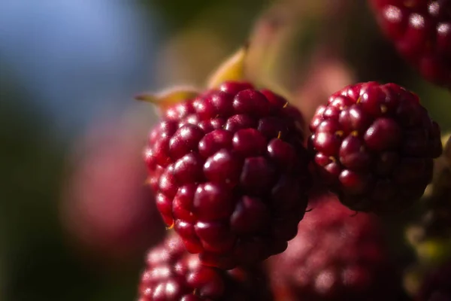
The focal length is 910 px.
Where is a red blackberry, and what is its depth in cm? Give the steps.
Position in the image: (231, 173)
Endpoints: (223, 84), (238, 263)
Size in the image = √((238 - 223)² + (263 - 84)²) = 180 px
True size ≈ 2.0 cm
Depth = focal length · true size / size in the image = 910 · 2.0 / 180 = 10.1 cm
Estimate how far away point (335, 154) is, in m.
0.100
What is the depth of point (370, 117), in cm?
10.0
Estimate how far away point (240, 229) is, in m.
0.098
